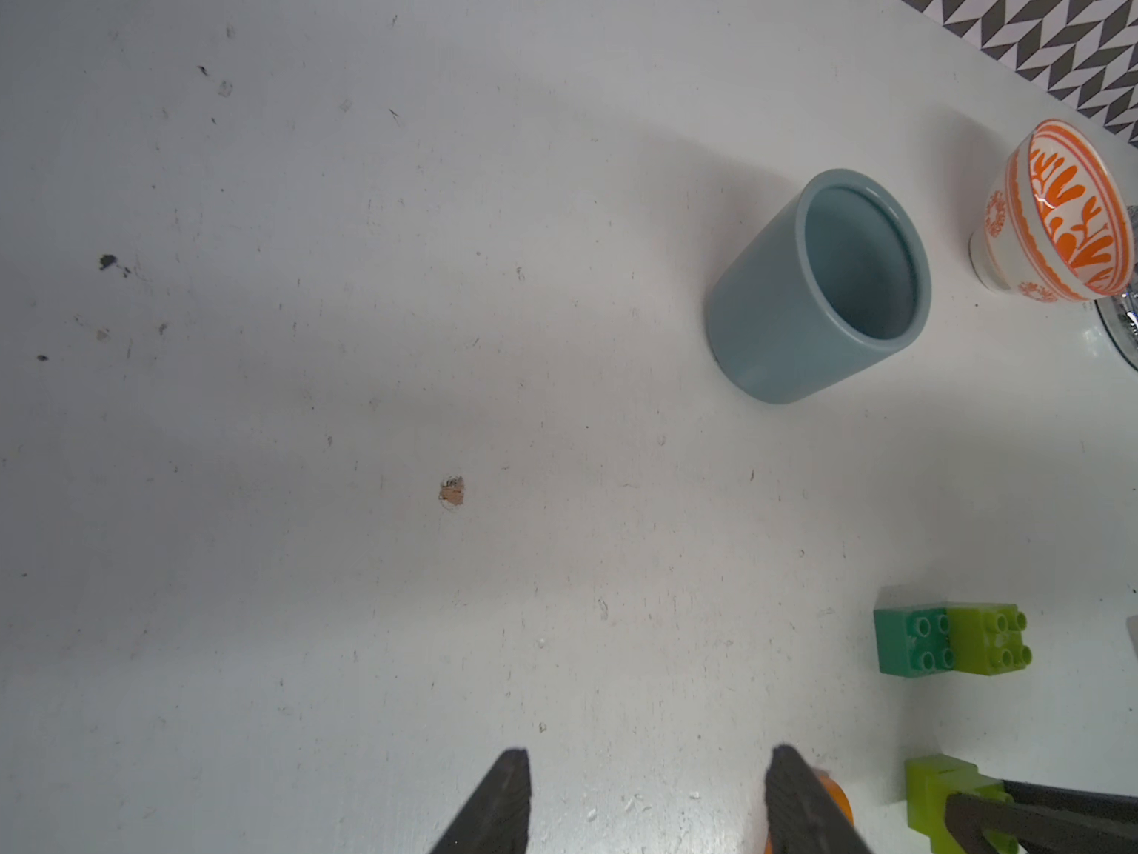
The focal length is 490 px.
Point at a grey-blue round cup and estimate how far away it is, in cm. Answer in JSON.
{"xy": [820, 301], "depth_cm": 19.7}
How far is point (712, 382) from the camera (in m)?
0.259
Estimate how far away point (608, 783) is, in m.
0.205
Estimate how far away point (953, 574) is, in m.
0.306
